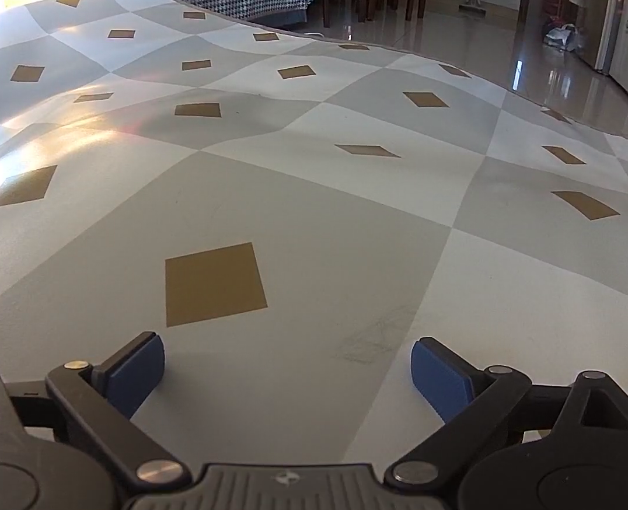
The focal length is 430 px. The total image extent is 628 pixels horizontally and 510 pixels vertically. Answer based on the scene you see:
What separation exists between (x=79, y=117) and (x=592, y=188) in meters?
0.481

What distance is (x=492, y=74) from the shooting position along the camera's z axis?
71.92 inches

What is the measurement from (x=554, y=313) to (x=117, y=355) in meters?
0.186

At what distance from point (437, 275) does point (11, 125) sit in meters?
0.490

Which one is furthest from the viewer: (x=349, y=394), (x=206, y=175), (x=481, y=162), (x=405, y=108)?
(x=405, y=108)

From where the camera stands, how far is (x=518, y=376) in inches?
3.50

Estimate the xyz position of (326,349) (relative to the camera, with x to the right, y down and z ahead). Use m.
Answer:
(0.005, 0.037, 0.168)

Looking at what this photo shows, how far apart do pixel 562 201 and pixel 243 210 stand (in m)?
0.216

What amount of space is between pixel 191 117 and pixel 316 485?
36.6 centimetres

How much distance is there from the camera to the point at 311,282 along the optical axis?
0.196m

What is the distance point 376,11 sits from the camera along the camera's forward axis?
2.632 m

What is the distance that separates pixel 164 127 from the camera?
1.094 feet

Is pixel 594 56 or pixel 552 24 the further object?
pixel 552 24

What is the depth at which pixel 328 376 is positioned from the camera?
159mm

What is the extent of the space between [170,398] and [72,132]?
285 mm

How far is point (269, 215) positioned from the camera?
23.2cm

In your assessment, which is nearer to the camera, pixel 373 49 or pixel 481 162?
pixel 481 162

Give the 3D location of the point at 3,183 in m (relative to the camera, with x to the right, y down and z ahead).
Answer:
(-0.221, -0.050, 0.251)

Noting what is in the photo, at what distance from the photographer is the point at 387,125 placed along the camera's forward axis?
0.402 metres

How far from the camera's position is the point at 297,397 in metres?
0.151

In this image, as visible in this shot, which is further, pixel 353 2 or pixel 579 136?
pixel 353 2

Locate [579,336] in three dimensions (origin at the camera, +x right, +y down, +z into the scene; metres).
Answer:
(0.125, 0.039, 0.174)

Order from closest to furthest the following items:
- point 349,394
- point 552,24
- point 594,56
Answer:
point 349,394 → point 594,56 → point 552,24
